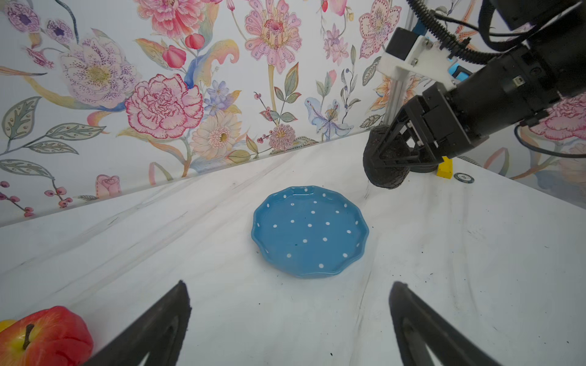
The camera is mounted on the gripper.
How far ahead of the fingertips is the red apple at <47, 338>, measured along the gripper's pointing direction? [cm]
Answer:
Roughly 4.3 centimeters.
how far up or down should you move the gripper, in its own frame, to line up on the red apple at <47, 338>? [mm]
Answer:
120 millimeters down.
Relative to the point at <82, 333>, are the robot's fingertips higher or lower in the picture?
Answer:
Higher.
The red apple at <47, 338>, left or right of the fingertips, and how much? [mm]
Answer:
222 millimeters to the left.
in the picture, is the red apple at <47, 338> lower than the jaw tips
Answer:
Yes.
